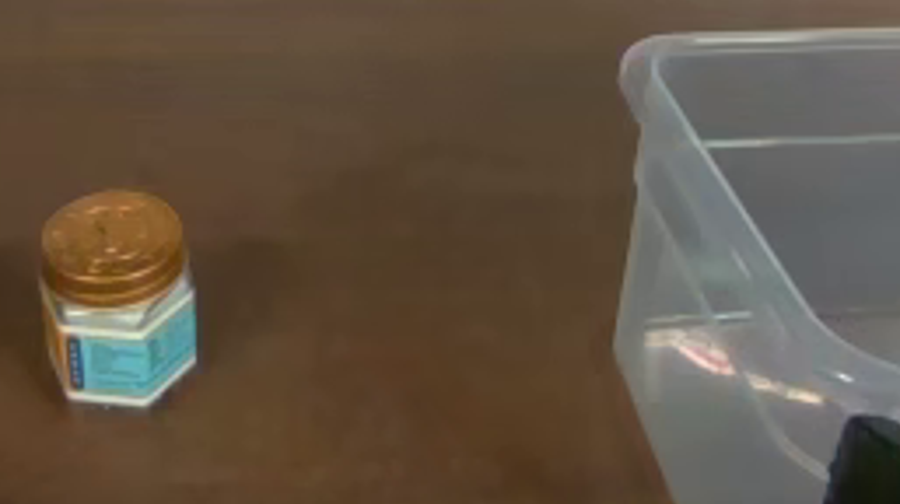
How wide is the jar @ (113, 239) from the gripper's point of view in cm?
4.1
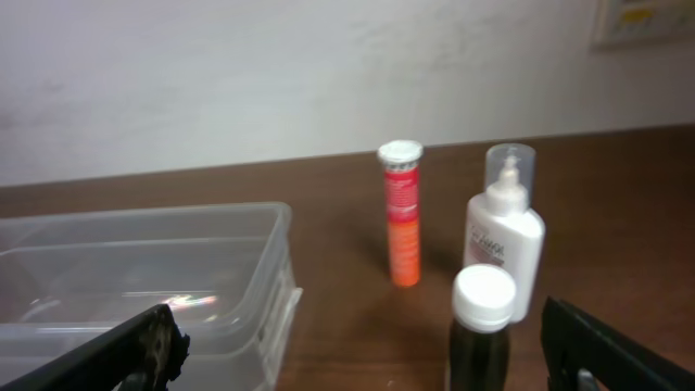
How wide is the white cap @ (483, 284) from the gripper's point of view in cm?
2.8
